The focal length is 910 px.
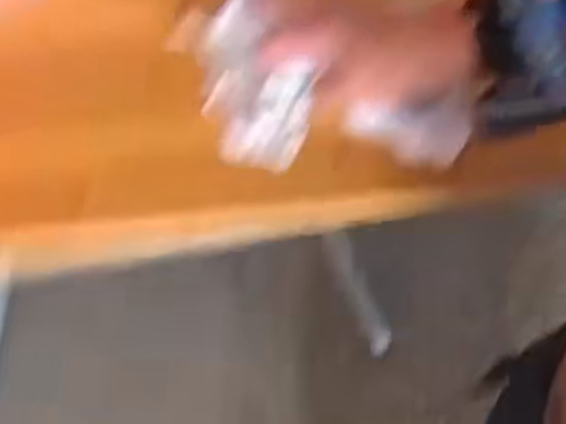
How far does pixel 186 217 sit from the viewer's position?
592 millimetres

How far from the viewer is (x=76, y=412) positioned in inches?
50.40

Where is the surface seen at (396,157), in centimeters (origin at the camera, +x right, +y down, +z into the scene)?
(7.6, -3.7, 60.0)

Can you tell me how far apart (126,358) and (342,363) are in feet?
0.972

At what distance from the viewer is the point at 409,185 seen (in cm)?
59.9

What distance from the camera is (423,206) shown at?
0.605 m

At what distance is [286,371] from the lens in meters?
1.281

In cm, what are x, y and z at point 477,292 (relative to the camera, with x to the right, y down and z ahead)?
(28.6, 11.7, 130.7)

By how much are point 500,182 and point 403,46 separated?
127 mm

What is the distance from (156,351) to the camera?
1.278 metres

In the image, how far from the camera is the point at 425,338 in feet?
4.292

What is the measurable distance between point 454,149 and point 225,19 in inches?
7.19

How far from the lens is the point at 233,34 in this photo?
624mm

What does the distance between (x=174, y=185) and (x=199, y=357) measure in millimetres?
713

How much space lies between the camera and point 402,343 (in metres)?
1.305

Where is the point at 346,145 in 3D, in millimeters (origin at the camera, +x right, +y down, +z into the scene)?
(44, -45, 608)

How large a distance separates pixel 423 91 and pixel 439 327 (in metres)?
0.816
